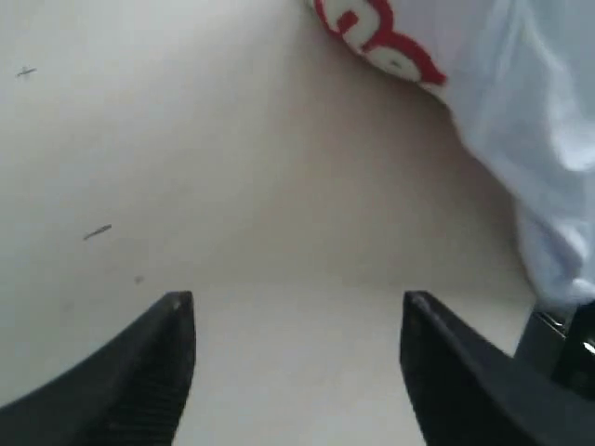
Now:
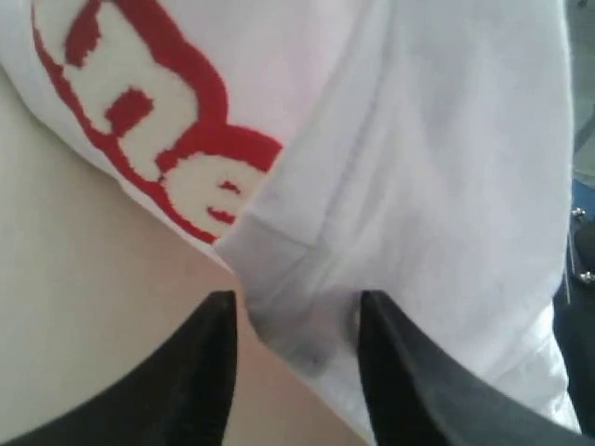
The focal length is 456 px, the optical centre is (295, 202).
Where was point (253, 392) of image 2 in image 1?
[340, 148]
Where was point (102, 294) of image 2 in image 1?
[251, 66]
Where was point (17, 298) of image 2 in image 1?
[202, 54]
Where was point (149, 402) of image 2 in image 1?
on the gripper
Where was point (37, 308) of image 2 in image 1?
[213, 62]
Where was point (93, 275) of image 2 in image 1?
[247, 54]
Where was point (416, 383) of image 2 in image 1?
on the gripper
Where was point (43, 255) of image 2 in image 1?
[219, 35]
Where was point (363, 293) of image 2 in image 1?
on the gripper
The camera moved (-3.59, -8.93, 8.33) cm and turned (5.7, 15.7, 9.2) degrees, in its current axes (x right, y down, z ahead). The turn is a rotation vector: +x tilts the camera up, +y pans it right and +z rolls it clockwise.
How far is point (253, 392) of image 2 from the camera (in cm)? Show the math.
Same point in image 1: (340, 148)
Lens distortion: small
Without the rotation = (340, 148) rotated by (-5.7, -15.7, -9.2) degrees = (209, 197)
Disparity in y = 197 - 392 = -195 px
Pixels from centre = 197 - 202 = -5 px
Depth = (focal length * move down - pixels from centre * move ahead) / disparity = (456 * (-8.93) - (-5) * 8.33) / (-195) = (-4072.08 - (-41.65)) / (-195) = -4030.43 / (-195) = 20.7 cm
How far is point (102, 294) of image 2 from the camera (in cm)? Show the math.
Same point in image 1: (251, 66)
Lens distortion: small
Without the rotation = (251, 66) rotated by (-5.7, -15.7, -9.2) degrees = (102, 126)
Disparity in y = 126 - 294 = -168 px
Pixels from centre = 126 - 202 = -76 px
Depth = (focal length * move down - pixels from centre * move ahead) / disparity = (456 * (-8.93) - (-76) * 8.33) / (-168) = (-4072.08 - (-633.08)) / (-168) = -3439 / (-168) = 20.5 cm
